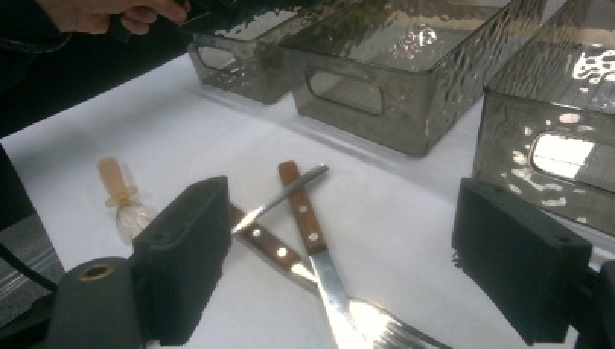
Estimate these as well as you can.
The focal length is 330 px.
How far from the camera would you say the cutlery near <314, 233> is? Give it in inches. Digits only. 8.7
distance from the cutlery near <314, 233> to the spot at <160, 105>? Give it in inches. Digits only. 12.5
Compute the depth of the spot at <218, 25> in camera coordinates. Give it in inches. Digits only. 17.5
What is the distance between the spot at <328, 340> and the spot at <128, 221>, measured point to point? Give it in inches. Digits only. 7.8
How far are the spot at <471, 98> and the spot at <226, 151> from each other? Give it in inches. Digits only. 9.3
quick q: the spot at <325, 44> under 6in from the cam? nope
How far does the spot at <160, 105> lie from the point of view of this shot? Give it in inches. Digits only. 17.1
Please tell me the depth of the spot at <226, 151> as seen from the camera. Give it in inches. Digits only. 13.1
